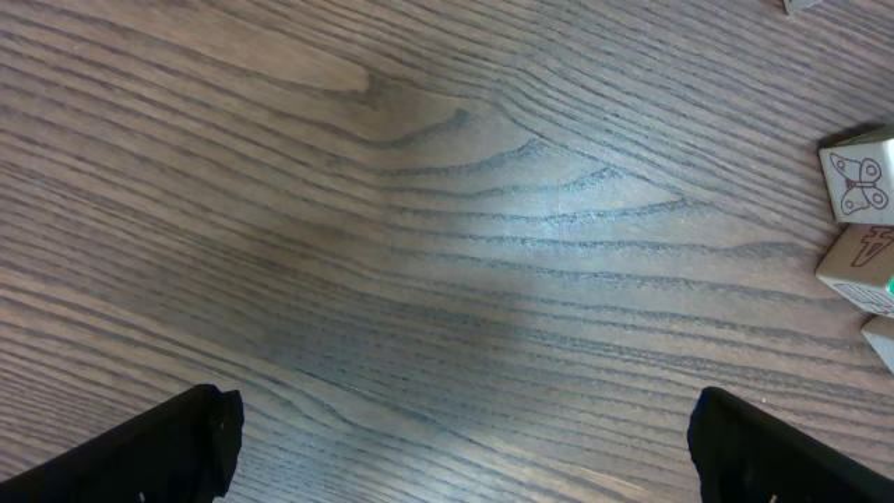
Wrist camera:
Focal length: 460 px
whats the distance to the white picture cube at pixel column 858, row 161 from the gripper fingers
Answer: Approximately 176 mm.
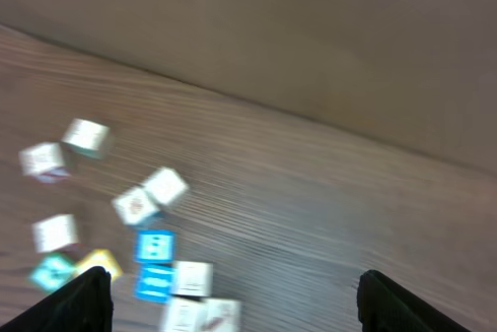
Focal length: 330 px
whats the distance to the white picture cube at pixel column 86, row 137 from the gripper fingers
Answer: Approximately 315 mm.
